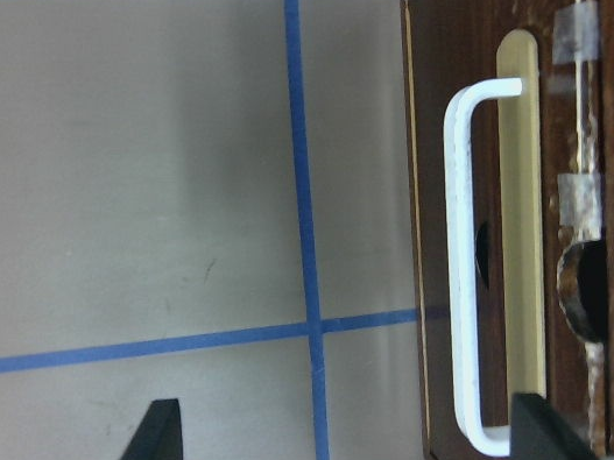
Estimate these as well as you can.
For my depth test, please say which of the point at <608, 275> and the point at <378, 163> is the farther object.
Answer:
The point at <378, 163> is further.
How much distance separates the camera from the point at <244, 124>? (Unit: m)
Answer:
Depth: 0.366 metres.
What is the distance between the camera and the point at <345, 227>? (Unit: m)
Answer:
It's roughly 0.387 metres from the lens.
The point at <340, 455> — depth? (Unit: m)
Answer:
The depth is 0.406 metres.
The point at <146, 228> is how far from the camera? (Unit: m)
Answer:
Somewhere near 0.363 metres.
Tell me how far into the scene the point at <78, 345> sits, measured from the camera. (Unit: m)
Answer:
Close to 0.364 metres.
